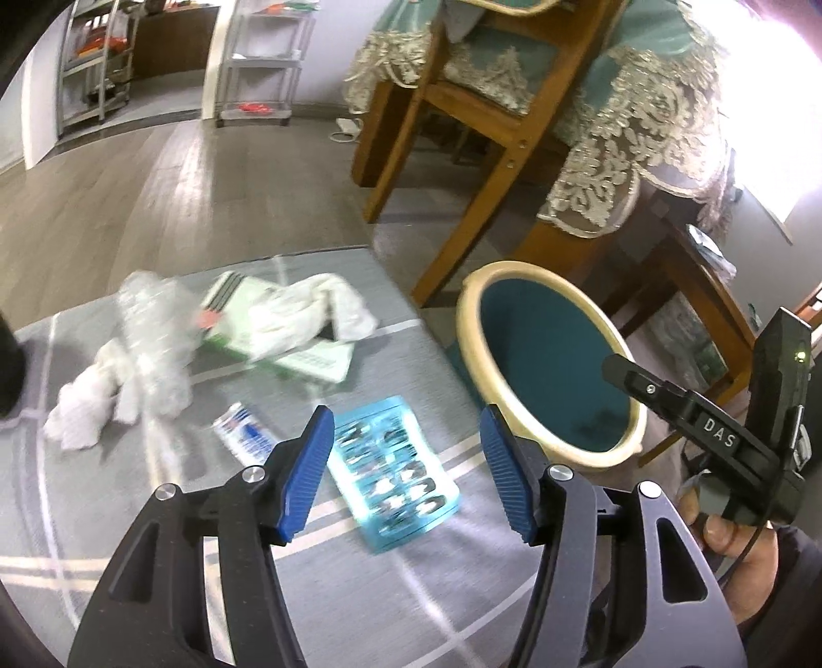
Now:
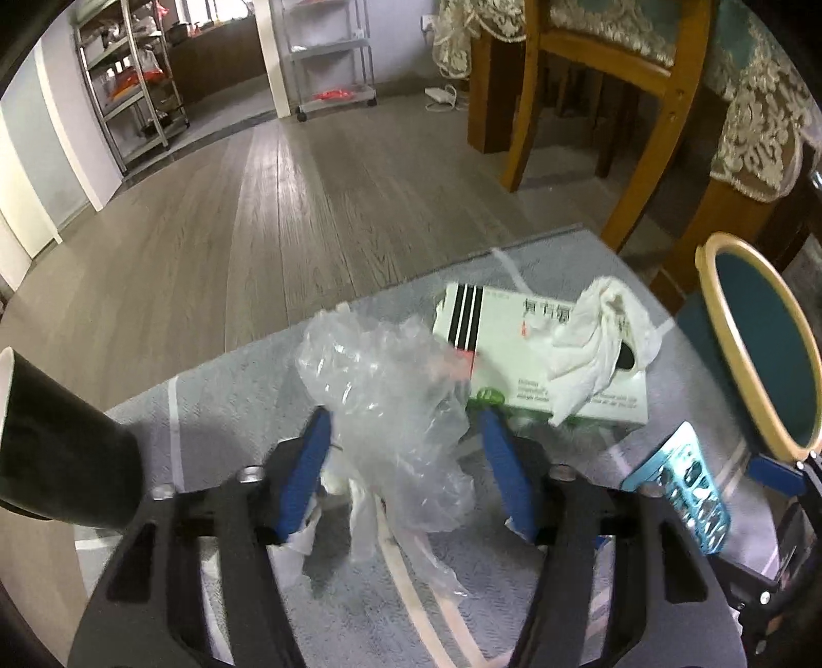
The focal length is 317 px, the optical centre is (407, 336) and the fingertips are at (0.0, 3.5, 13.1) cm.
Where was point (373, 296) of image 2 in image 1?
[183, 277]
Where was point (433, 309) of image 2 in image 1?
[211, 286]
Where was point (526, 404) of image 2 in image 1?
[241, 347]
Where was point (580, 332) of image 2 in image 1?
[287, 306]
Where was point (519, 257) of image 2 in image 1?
[290, 262]
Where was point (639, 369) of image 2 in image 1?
[343, 342]
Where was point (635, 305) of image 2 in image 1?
[348, 296]
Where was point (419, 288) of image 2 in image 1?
[213, 274]
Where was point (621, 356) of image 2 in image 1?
[326, 330]
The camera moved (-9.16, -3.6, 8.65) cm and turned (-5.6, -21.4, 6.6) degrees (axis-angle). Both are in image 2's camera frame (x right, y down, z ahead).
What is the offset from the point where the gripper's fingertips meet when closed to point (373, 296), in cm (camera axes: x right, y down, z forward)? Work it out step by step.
Match in image 1: (183, 277)
Lens distortion: too large to triangulate
Depth by eye: about 19.9 cm
Right of the camera = (x - centre x) * depth / focal length = (373 - 407) * 19.9 / 317 = -2.1 cm
Down from the camera = (y - centre y) * depth / focal length = (296 - 336) * 19.9 / 317 = -2.5 cm
Offset = (right, down, depth) - fingertips = (-2.1, -2.5, 19.9) - (0.0, 3.5, 13.1) = (-2.1, -6.0, 6.8) cm
Is that point where the fingertips would close? no
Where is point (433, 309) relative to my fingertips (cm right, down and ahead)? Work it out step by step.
Match in image 1: (211, 286)
Lens distortion: too large to triangulate
Depth by eye: about 19.2 cm
Right of the camera = (x - centre x) * depth / focal length = (433 - 407) * 19.2 / 317 = 1.6 cm
Down from the camera = (y - centre y) * depth / focal length = (309 - 336) * 19.2 / 317 = -1.6 cm
Offset = (right, down, depth) - fingertips = (1.6, -1.6, 19.2) - (0.0, 3.5, 13.1) = (1.6, -5.1, 6.1) cm
Is that point where the fingertips would close? no
